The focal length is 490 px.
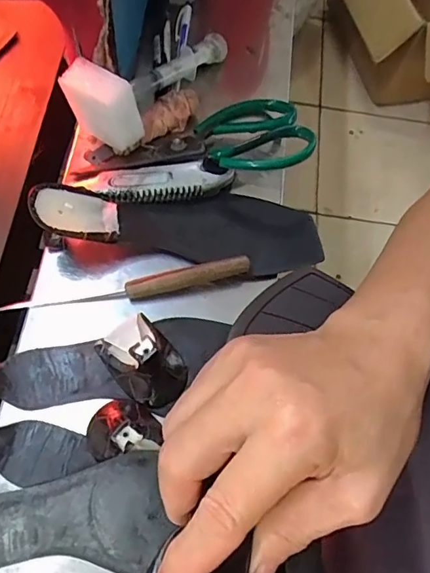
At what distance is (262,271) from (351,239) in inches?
44.28

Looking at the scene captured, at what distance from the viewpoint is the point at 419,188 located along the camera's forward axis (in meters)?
1.592

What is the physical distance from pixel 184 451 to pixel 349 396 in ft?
0.219

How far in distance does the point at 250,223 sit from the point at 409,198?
1328 millimetres

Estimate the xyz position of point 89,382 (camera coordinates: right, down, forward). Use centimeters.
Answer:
(-9.3, 7.2, 36.5)

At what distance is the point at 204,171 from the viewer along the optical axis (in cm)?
43.0

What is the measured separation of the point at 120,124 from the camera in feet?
1.332

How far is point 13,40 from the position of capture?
524 millimetres

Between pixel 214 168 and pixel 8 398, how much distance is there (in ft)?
0.820

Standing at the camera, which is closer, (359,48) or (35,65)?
(35,65)

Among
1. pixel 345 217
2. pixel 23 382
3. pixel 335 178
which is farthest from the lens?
pixel 335 178

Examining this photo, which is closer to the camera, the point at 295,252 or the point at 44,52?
the point at 295,252

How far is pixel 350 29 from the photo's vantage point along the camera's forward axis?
1.720 meters

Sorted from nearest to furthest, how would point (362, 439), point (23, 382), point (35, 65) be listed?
point (362, 439)
point (23, 382)
point (35, 65)

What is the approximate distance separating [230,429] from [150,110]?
0.347 metres

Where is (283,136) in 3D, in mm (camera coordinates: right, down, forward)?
(63, -139, 454)

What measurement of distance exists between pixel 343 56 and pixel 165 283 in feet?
5.429

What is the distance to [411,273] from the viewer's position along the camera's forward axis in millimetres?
266

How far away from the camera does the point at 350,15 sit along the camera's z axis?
1.841 m

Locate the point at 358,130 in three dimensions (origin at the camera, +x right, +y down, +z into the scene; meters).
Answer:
(0.464, -0.505, 1.591)

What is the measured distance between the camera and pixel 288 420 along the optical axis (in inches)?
6.82

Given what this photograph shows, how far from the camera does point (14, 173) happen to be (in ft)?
1.486

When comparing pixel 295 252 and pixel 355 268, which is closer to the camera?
pixel 295 252
